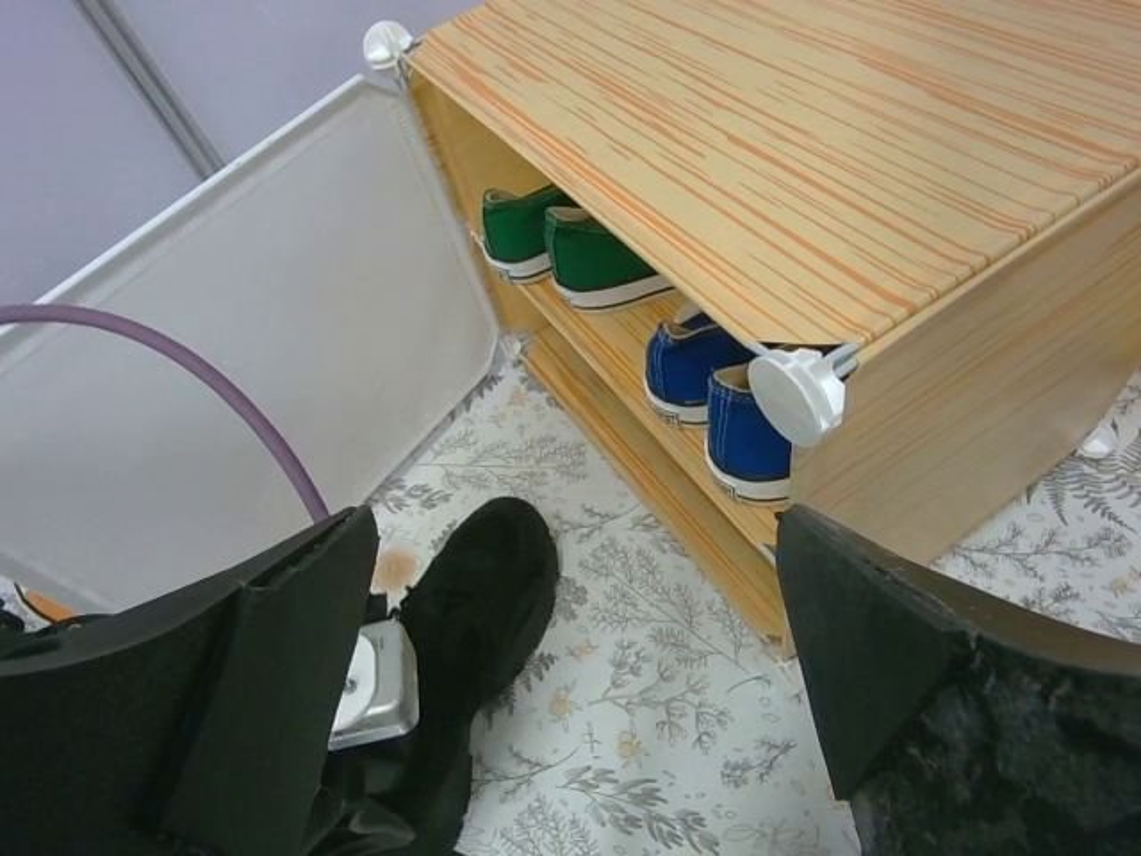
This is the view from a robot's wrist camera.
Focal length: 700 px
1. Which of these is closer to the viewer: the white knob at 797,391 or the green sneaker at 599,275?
the white knob
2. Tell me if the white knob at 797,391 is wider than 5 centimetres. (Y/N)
N
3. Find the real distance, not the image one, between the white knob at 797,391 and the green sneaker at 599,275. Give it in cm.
29.8 centimetres
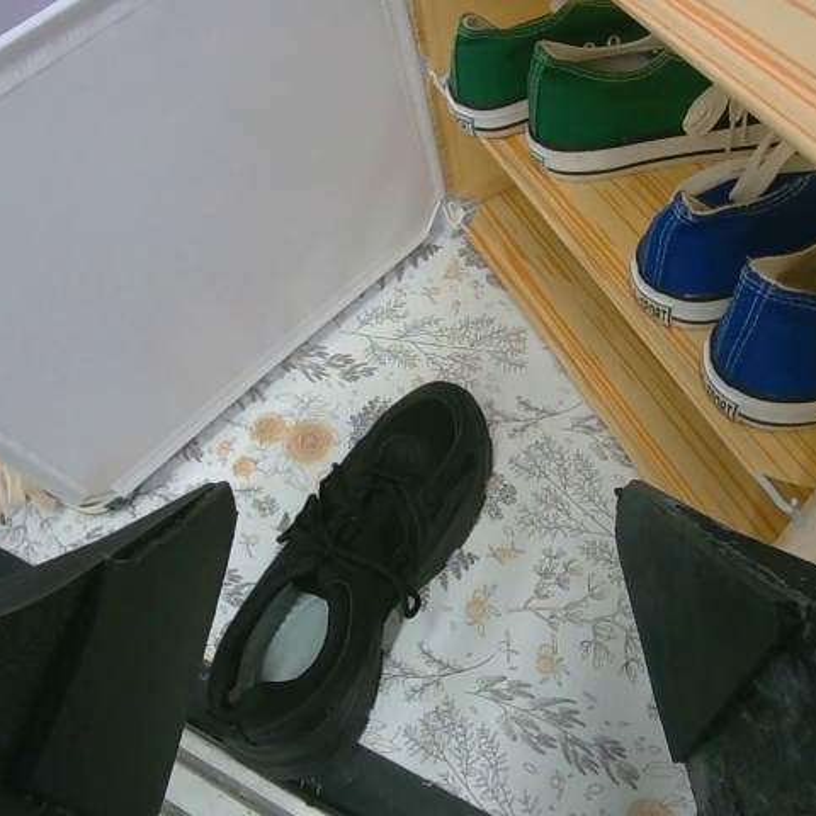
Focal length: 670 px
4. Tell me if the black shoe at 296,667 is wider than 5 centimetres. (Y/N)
Y
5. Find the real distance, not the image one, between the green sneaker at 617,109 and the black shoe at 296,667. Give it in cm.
38.6 centimetres
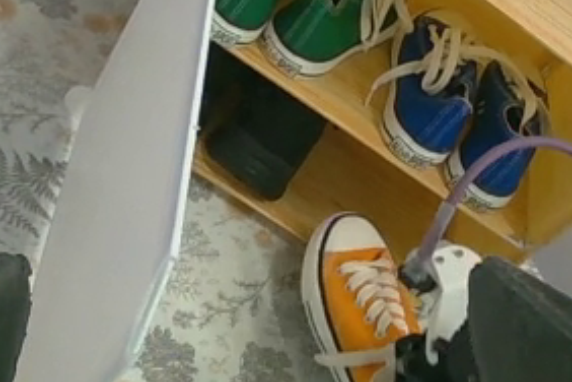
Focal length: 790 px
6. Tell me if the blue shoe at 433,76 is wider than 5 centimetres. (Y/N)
Y
